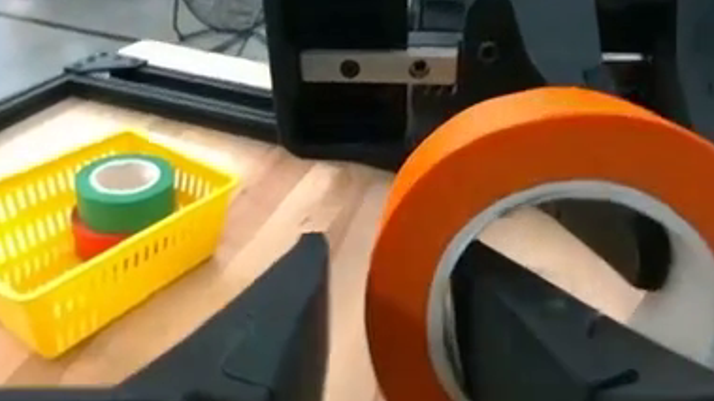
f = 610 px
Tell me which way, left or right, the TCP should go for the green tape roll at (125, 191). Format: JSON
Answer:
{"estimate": "left"}
